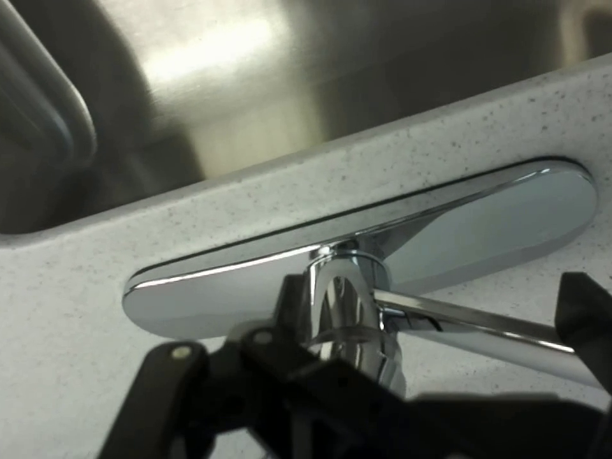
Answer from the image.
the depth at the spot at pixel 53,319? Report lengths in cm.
roughly 28.8 centimeters
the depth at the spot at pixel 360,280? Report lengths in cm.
roughly 22.0 centimeters
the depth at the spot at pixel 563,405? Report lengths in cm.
roughly 9.1 centimeters
